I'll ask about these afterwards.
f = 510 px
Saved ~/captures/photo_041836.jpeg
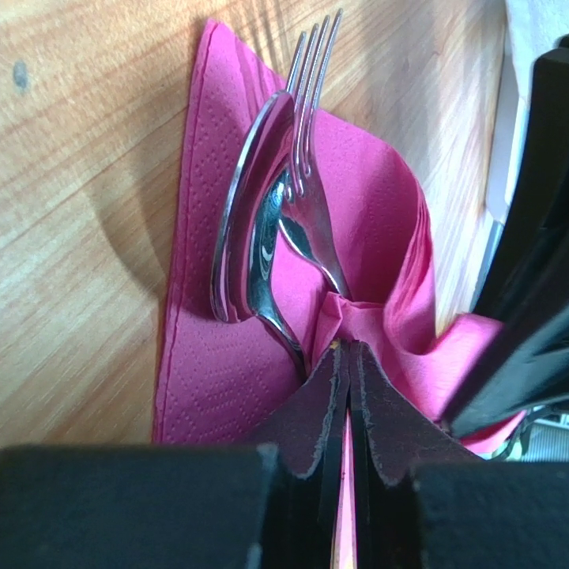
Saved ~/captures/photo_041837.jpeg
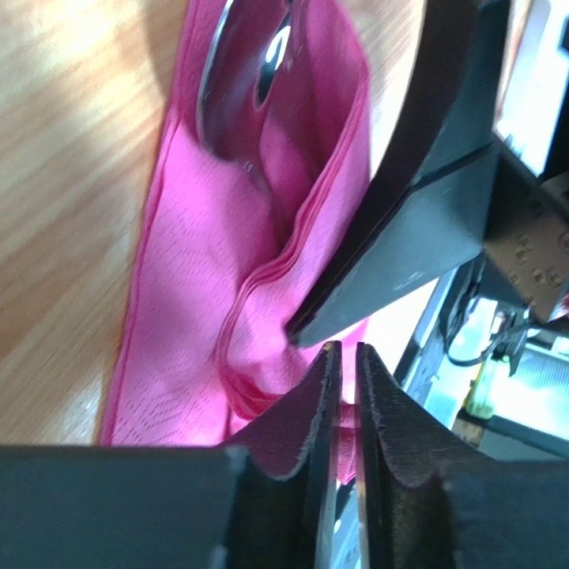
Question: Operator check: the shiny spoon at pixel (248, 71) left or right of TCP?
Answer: Left

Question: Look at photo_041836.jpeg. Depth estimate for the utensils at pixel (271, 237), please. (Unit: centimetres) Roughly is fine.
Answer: 11 cm

